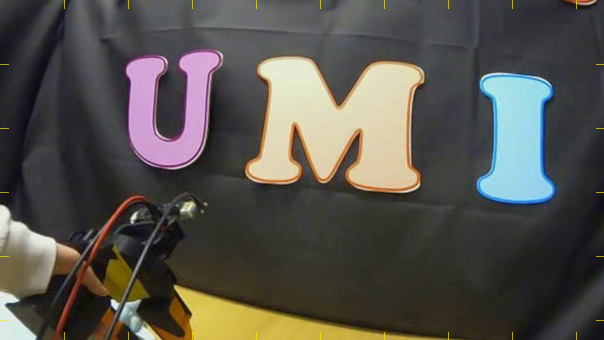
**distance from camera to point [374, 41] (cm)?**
78.9cm

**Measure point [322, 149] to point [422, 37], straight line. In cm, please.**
38.2cm

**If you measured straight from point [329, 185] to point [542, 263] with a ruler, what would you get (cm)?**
48.9cm

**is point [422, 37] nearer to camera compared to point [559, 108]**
no

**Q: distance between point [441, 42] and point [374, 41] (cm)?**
15.5cm

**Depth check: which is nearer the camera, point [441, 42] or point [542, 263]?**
point [542, 263]

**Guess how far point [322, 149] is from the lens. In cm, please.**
74.2cm

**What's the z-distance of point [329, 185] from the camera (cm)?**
73.0cm

